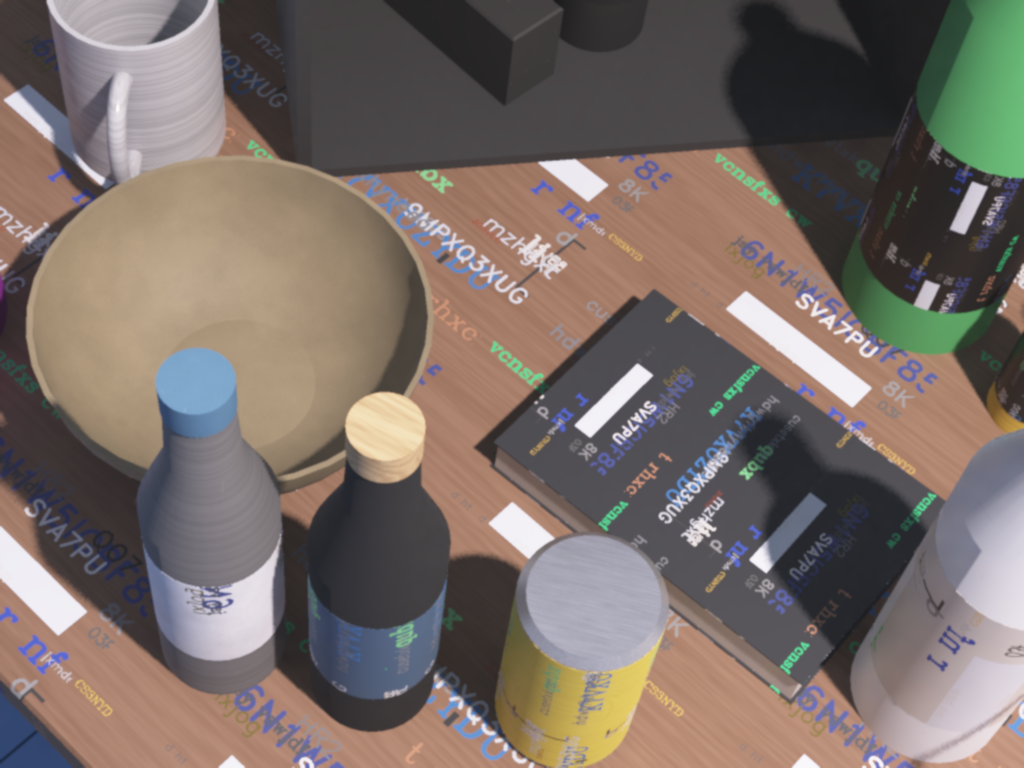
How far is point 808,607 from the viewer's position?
2.935 feet

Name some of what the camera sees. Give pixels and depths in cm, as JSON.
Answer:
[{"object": "mug", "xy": [140, 81], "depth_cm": 95.5}, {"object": "book", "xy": [722, 490], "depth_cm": 92.6}]

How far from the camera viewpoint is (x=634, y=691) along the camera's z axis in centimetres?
80.7

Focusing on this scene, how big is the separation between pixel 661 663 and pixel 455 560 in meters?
0.115

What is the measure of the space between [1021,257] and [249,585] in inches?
17.39

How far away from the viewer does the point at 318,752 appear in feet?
2.820

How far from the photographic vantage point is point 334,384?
3.156ft

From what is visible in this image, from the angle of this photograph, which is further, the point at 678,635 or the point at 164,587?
the point at 678,635

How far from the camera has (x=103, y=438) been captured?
0.906 metres

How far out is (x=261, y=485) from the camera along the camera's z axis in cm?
75.4

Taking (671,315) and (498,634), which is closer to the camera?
(498,634)

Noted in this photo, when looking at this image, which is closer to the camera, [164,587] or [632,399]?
[164,587]

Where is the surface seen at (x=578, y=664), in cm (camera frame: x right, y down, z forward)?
(2.8, 11.7, 76.5)

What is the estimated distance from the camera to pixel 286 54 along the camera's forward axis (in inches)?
41.11

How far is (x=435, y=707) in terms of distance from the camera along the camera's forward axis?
87.7cm

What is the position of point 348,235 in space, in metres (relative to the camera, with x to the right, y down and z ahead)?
(-0.086, -0.078, 0.968)

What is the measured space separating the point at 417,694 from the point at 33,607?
19.4 centimetres

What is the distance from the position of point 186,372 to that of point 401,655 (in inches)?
7.01
